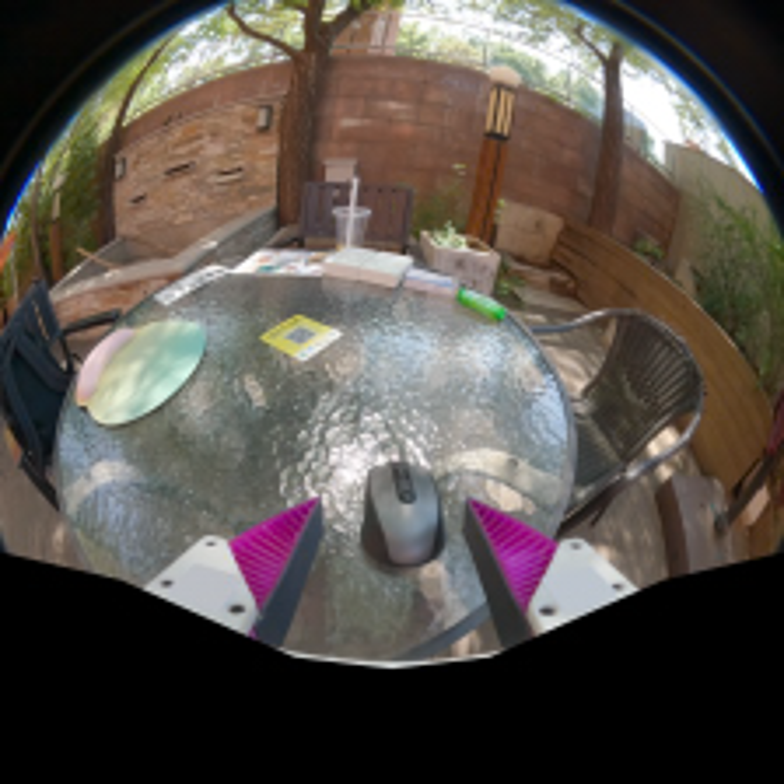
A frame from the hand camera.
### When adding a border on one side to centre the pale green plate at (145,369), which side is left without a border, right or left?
right

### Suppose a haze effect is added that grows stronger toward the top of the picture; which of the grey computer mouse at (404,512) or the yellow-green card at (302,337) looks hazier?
the yellow-green card

